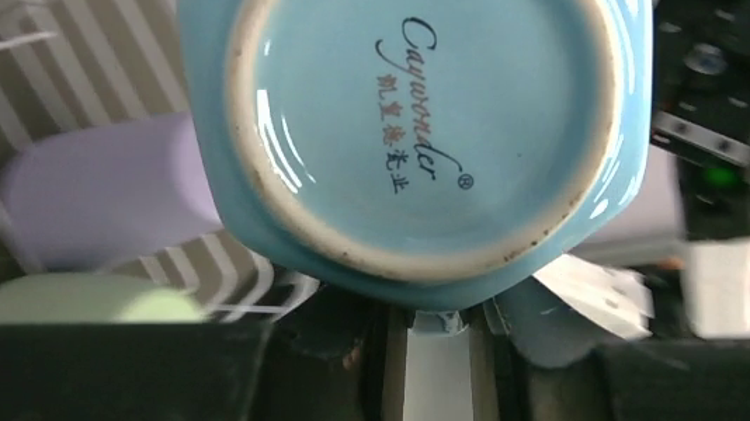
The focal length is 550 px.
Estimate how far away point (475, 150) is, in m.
0.071
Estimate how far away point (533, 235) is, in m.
0.074
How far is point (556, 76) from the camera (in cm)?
6.8
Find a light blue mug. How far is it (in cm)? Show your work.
Pixel: (416, 13)
Edge pixels: (186, 65), (649, 65)
Size in the image = 649 − 186 = 463 px
True size ≈ 6.0 cm
Distance = focal length × true size ÷ size in the image = 550 × 6.0 ÷ 463 = 7.1 cm
